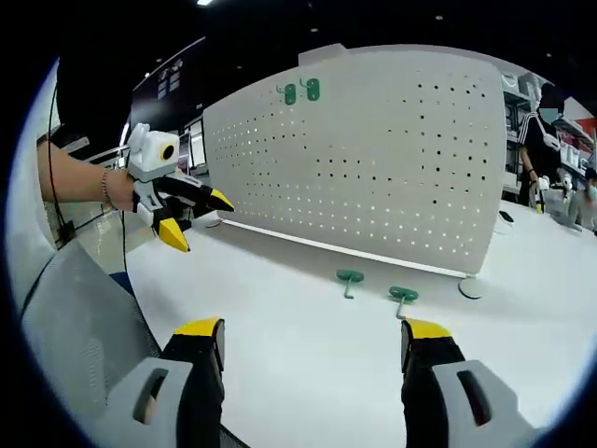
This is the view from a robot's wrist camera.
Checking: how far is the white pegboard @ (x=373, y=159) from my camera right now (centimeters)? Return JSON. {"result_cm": 29.1}
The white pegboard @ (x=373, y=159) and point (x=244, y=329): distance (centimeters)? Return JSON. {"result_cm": 31.6}
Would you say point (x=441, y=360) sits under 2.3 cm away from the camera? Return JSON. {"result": false}
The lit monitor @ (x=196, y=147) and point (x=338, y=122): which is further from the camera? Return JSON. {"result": "lit monitor @ (x=196, y=147)"}
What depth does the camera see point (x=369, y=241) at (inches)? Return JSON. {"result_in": 14.0}
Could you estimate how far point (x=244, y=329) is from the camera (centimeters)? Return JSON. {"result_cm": 23.0}
